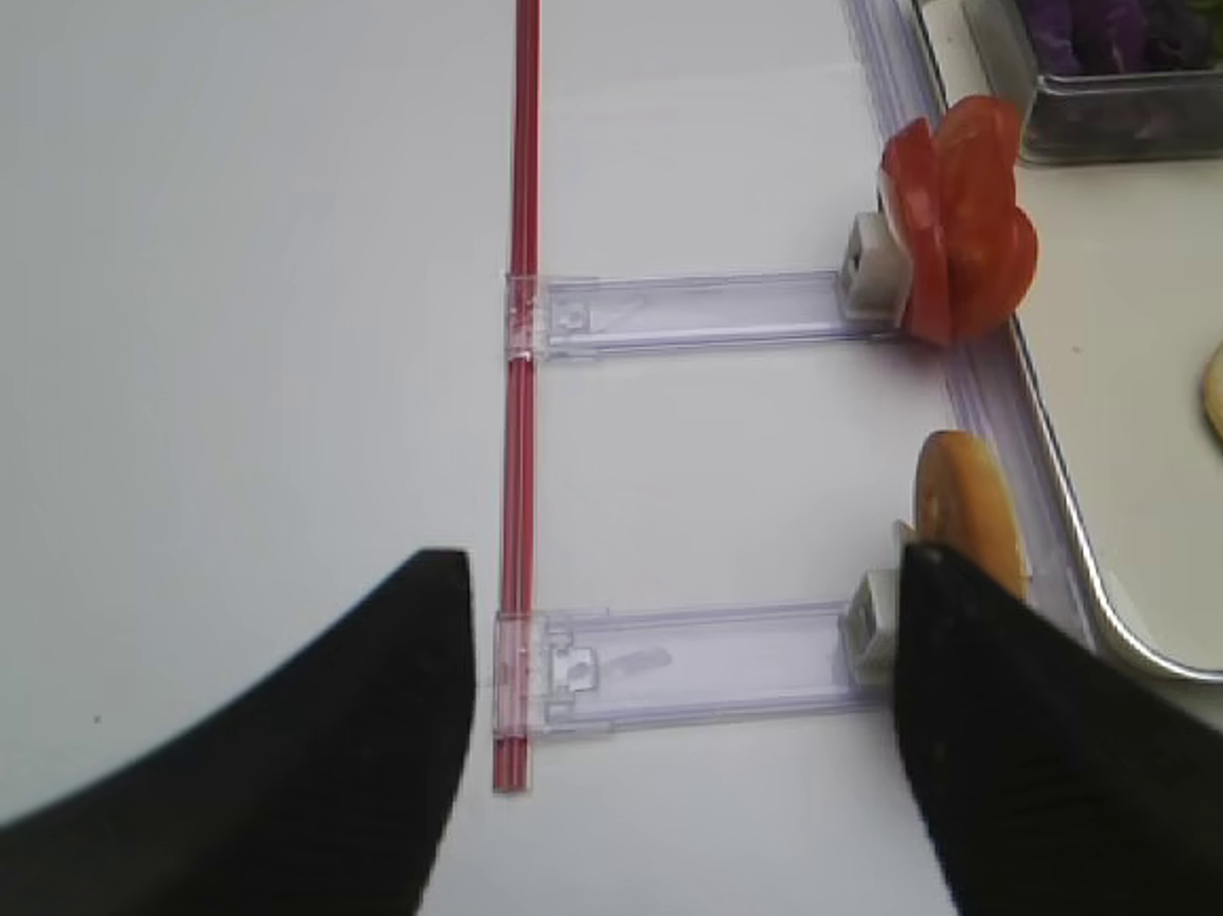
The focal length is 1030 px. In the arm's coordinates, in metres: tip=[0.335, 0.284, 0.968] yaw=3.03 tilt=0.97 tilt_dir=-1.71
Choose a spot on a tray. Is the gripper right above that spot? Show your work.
Tray: at (1219, 587)
Where the gripper would land: (660, 894)
Gap right in the image ≈ 0.186 m
Gap up in the image ≈ 0.090 m
Image right, in the arm's axes = (cos(yaw), sin(yaw)) = (cos(3.03), sin(3.03)) = (-0.994, 0.111)
Image up, in the arm's axes = (-sin(yaw), cos(yaw)) = (-0.111, -0.994)
Move = gap right × image right + gap up × image up = 0.186 × (-0.994, 0.111) + 0.090 × (-0.111, -0.994) = (-0.195, -0.069) m
Target = tip + move = (0.335, 0.284) + (-0.195, -0.069) = (0.140, 0.215) m
Distance to move = √((-0.195)² + (-0.069)²) = 0.207 m
Lined up (within 0.02 m)? 0.207 ≥ 0.02, so no
